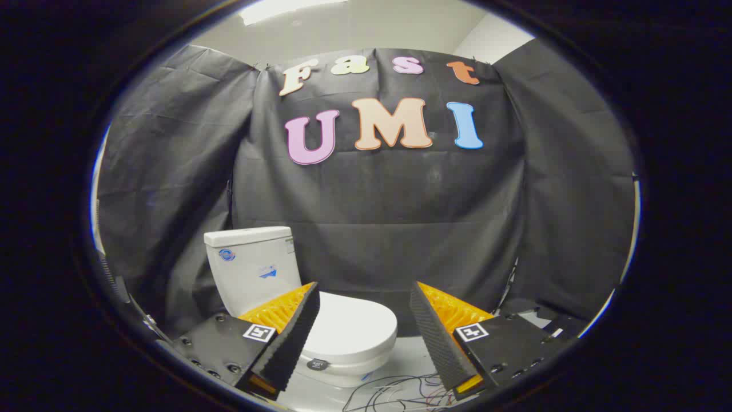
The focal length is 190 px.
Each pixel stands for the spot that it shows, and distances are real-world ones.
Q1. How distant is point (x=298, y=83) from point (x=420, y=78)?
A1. About 699 mm.

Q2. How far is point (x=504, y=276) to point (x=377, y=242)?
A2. About 733 mm.

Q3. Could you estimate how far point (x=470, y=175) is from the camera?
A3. About 764 mm.

